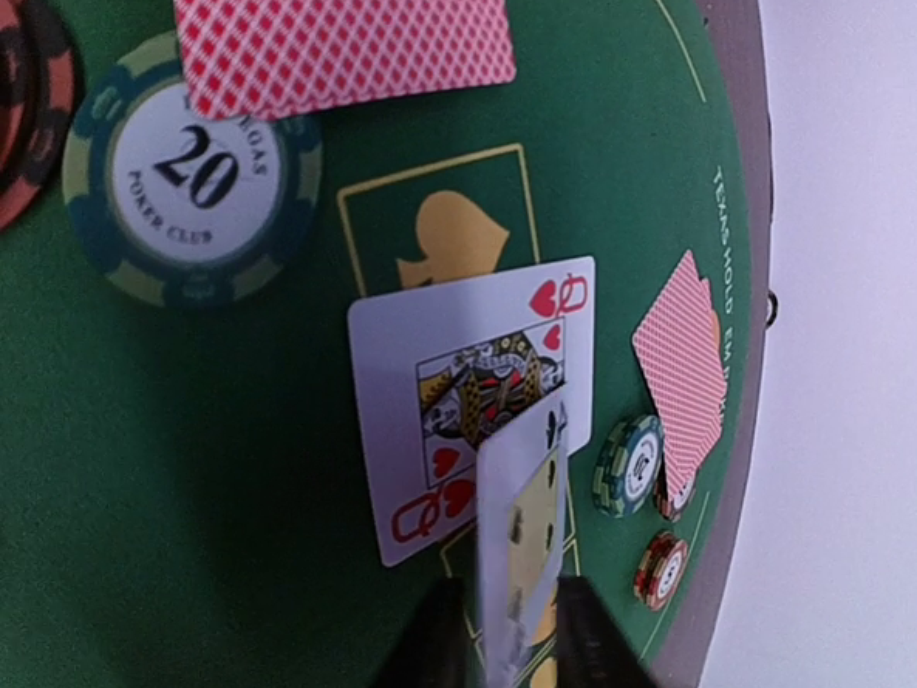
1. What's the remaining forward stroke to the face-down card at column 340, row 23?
That'd be 24 mm.
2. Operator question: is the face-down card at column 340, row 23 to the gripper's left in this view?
yes
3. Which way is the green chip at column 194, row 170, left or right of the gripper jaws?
For the green chip at column 194, row 170, it's left.
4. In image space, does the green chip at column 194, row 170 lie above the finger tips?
Yes.
